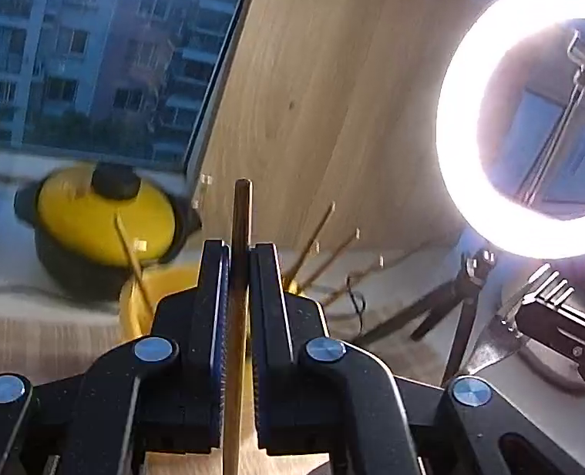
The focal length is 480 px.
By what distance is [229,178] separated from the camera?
1.882 feet

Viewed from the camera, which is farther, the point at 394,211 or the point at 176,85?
the point at 394,211

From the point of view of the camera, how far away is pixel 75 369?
0.393m

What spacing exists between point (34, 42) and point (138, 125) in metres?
0.184

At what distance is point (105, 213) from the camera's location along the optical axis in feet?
1.411

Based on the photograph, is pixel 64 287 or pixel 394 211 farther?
pixel 394 211

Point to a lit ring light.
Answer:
(454, 128)

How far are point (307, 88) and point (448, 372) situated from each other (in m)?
0.369

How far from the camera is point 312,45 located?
0.519 metres

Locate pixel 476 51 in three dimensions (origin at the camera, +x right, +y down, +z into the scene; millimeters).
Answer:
(154, -144, 347)

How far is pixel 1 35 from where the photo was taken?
17.50 inches

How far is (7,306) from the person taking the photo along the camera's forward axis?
1.324 feet

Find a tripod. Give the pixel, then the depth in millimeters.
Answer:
(465, 297), 478 millimeters

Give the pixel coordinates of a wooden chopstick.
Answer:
[243,212]

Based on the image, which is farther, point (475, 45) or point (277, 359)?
point (475, 45)

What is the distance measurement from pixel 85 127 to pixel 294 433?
59.4cm

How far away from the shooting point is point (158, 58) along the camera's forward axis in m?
0.552

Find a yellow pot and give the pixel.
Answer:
(103, 220)

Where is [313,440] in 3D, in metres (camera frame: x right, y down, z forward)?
(0.004, 0.035, 0.076)

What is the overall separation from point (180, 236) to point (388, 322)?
0.802 feet

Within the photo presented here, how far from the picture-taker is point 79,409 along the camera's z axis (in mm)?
66
